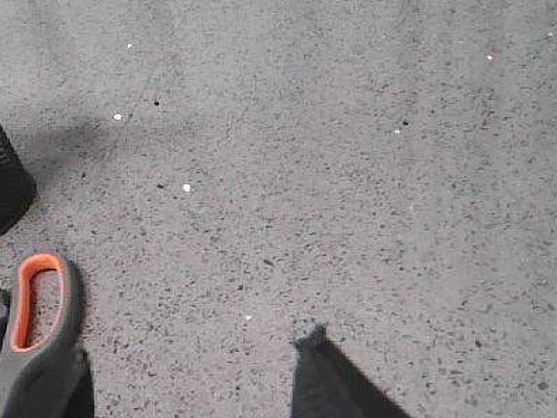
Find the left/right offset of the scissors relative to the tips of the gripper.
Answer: 0.088m left
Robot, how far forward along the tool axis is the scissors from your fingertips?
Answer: about 0.178m
